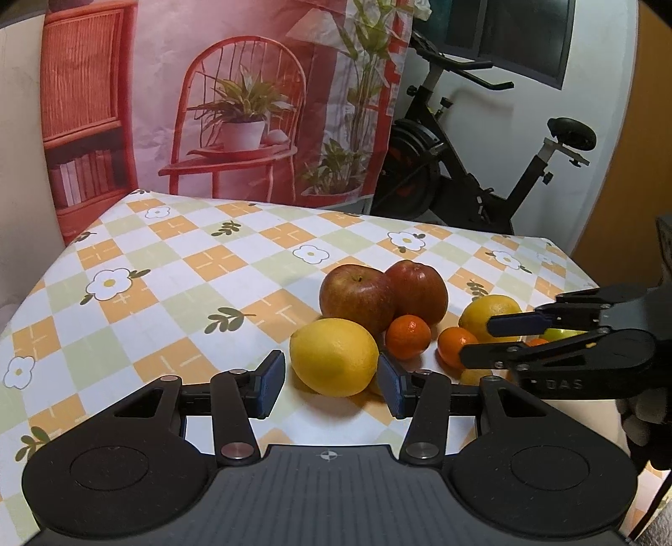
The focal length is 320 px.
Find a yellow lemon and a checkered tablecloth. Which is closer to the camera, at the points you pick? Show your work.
Yellow lemon: pixel (333, 357), depth ≈ 19.9 cm
Checkered tablecloth: pixel (176, 269), depth ≈ 31.8 cm
Depths: 19.9 < 31.8
Answer: yellow lemon
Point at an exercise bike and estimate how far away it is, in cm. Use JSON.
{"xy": [446, 150], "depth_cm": 120.9}
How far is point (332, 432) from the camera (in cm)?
20.1
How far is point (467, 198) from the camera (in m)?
1.216
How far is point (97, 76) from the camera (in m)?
0.404
